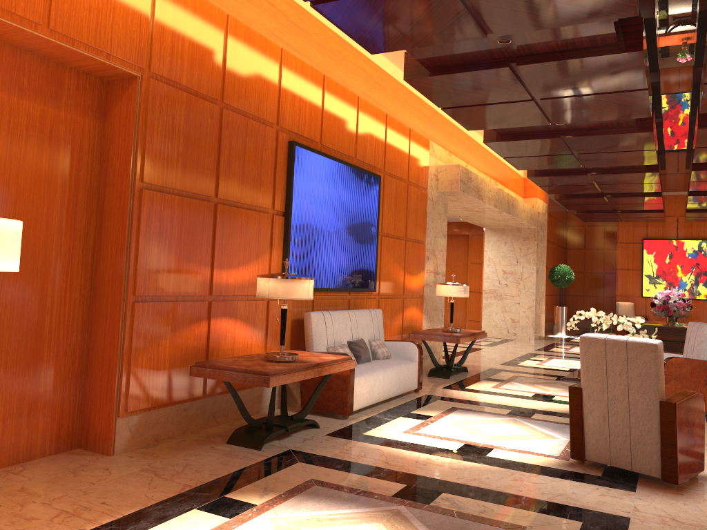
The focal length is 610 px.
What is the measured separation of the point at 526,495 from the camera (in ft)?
12.3

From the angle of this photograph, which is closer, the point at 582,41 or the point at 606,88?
the point at 582,41

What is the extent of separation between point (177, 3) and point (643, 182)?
9386 mm

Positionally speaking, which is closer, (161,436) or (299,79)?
(161,436)

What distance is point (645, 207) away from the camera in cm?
1443

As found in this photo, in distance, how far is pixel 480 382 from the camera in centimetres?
801

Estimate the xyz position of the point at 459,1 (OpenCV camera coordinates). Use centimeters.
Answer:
(76, -170, 436)

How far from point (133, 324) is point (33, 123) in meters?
1.48

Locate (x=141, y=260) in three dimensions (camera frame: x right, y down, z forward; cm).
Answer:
(-149, 14, 430)

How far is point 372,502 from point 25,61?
3476 mm

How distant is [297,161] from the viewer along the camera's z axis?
19.6 feet

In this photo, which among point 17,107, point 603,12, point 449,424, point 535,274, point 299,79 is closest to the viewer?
point 17,107

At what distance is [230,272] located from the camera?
16.9ft

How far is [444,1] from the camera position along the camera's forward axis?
4362 mm

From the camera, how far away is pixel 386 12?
4582mm

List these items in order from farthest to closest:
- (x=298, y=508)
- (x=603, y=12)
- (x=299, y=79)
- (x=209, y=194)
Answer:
1. (x=299, y=79)
2. (x=209, y=194)
3. (x=603, y=12)
4. (x=298, y=508)

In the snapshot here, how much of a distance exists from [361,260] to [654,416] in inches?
150

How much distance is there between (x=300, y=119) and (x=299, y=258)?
139 cm

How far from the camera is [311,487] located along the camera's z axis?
3.72m

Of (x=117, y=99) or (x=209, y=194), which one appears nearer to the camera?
(x=117, y=99)

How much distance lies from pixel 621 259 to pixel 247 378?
16.7 m

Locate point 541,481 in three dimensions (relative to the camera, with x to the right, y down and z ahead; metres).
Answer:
(1.24, 1.59, 4.03)

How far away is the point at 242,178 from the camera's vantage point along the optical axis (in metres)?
5.30
